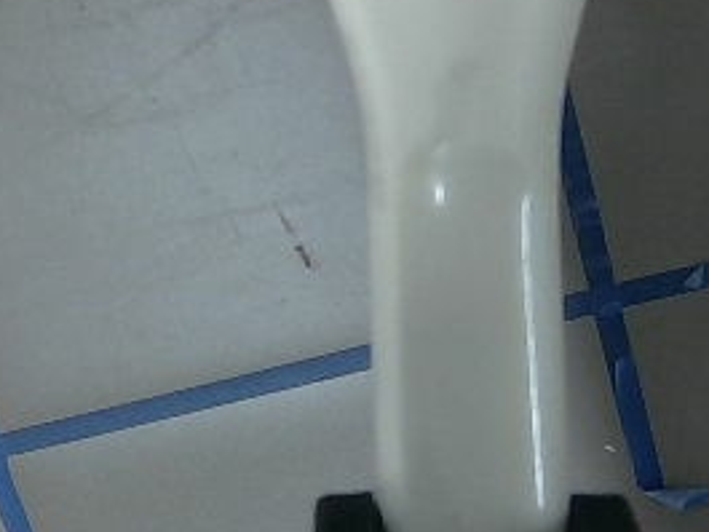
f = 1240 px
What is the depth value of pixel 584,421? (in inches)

18.6

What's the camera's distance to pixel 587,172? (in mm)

438

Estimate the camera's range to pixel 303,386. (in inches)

18.6

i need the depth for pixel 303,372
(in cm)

47.0

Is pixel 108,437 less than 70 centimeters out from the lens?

yes

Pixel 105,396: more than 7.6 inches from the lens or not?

yes

